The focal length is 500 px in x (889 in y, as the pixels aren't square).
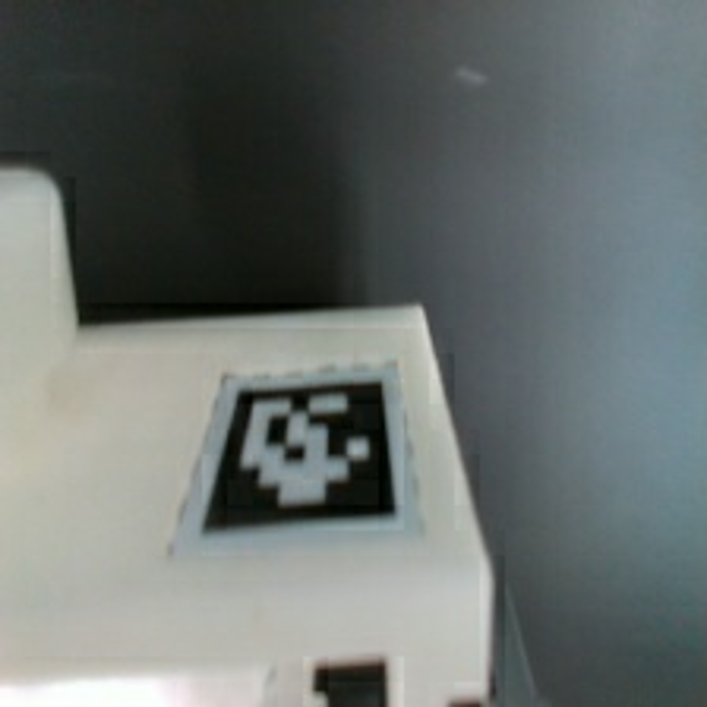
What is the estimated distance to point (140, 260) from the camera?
0.09 metres

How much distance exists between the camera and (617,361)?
10.3 centimetres

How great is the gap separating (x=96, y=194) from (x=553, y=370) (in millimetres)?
88

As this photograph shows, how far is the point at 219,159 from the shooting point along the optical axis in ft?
0.28

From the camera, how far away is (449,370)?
0.10m

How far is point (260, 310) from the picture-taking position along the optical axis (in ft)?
0.30

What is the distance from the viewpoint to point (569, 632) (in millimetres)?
116

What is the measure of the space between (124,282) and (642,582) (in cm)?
11.6

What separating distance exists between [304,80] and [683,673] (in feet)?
0.39

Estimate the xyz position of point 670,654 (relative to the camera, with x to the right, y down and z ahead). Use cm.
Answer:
(7.5, 4.2, 12.1)

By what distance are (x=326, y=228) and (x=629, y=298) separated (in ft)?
0.20

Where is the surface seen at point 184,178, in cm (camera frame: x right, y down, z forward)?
(-3.0, -1.6, 8.6)

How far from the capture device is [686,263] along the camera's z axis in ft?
0.33

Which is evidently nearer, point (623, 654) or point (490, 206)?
point (490, 206)

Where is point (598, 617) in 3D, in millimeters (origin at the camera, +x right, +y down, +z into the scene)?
(55, 35, 116)

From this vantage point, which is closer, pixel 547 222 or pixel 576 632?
pixel 547 222

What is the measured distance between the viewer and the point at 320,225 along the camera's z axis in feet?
0.29

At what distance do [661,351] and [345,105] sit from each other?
0.07 meters

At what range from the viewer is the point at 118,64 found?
8.1cm

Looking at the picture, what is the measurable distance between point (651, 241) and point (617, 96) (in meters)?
0.02

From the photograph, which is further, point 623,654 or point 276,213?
point 623,654
